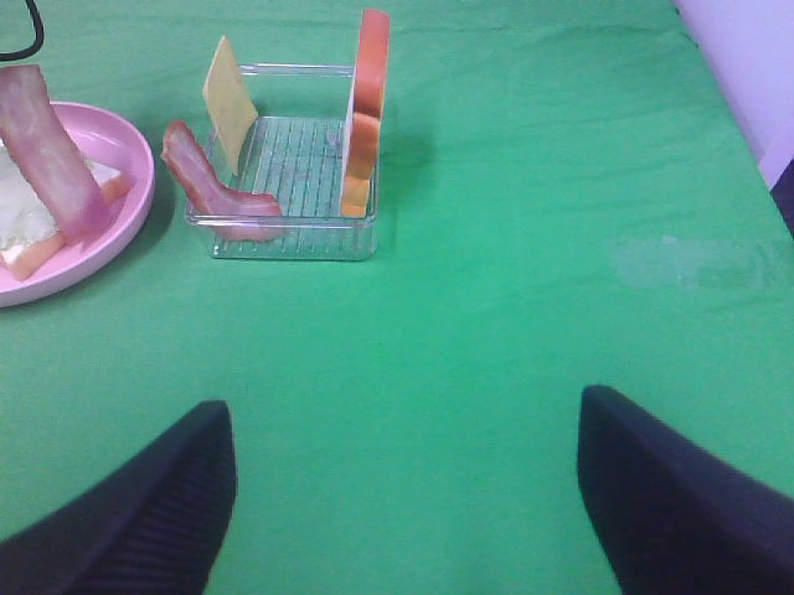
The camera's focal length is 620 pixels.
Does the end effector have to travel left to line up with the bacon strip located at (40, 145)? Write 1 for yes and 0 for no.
1
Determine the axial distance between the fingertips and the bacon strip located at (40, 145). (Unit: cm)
Looks like 33.0 cm.
